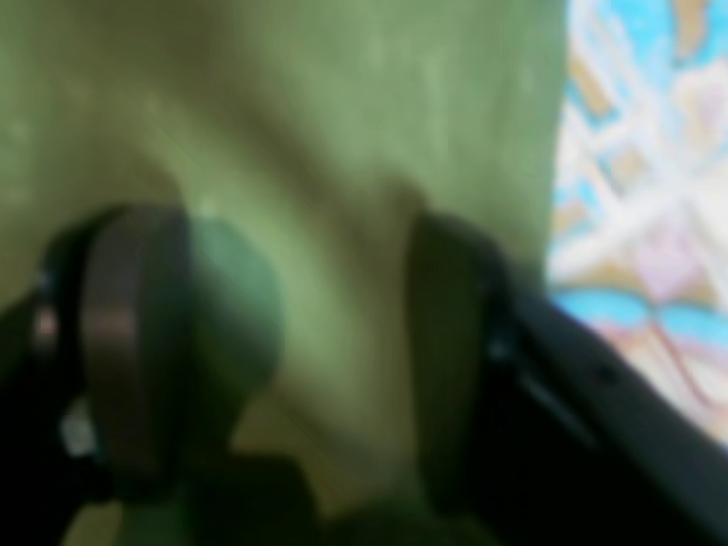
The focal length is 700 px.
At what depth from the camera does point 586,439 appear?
7.4 centimetres

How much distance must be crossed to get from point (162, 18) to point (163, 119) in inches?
0.72

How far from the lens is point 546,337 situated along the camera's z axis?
0.086 meters

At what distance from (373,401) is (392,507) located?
0.062 ft

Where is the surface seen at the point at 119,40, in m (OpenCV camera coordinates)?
(-0.046, -0.043, 0.127)

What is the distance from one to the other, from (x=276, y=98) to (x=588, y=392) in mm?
78

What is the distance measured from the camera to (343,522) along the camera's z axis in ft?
0.405

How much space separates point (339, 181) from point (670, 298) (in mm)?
61

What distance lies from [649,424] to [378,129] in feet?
0.240

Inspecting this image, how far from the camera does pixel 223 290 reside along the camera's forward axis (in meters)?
0.127

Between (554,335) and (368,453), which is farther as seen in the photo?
(368,453)

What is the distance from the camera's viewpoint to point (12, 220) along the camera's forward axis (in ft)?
0.412

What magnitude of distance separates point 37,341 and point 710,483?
0.073 m

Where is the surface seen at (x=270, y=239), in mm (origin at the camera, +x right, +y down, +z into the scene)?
(-17, -6, 127)

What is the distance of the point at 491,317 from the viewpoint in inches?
3.48

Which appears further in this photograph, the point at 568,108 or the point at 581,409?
the point at 568,108

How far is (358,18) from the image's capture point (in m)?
0.128

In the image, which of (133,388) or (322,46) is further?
(322,46)

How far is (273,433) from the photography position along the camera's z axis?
0.408 ft

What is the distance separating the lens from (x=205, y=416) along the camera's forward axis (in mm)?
123

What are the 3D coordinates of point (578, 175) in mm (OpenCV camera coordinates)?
(37, -17, 128)
